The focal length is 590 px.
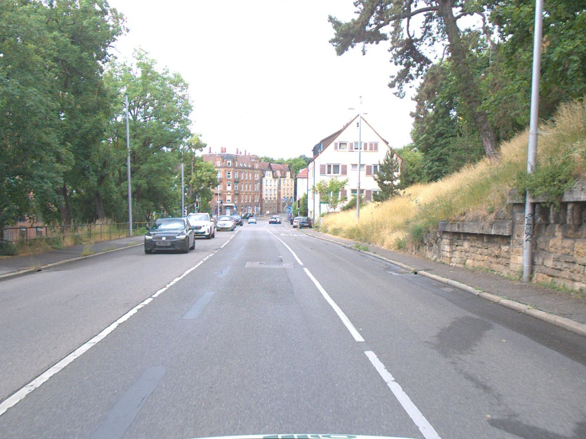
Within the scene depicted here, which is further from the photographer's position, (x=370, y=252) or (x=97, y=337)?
(x=370, y=252)

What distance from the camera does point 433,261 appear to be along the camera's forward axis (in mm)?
19413

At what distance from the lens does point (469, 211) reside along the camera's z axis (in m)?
17.3

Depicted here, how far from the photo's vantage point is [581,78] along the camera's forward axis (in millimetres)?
15714

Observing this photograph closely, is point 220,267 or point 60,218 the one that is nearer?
point 220,267

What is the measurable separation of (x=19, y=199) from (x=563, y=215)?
19154 mm

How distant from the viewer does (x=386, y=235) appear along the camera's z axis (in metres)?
30.5

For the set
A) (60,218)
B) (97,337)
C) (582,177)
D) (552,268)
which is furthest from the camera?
(60,218)

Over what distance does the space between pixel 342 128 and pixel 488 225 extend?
61008 mm

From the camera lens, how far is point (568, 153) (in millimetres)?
11789

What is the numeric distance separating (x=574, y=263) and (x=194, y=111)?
45532 mm

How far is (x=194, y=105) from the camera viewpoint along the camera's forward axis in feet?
175

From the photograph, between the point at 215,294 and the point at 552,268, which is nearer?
the point at 215,294

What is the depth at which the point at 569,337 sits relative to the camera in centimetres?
802

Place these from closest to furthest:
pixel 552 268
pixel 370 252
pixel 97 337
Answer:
pixel 97 337
pixel 552 268
pixel 370 252

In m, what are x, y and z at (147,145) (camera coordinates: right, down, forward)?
(-13.50, -6.51, 54.51)

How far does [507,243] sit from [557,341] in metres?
7.25

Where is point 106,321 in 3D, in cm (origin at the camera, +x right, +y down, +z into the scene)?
(-272, 142, 856)

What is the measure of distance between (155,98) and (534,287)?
42226 millimetres

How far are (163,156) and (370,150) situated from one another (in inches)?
1237

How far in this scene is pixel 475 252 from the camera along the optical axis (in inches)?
664

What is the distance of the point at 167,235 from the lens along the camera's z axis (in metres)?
24.4

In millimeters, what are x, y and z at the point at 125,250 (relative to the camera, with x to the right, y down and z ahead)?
(-7431, 1326, 26121)
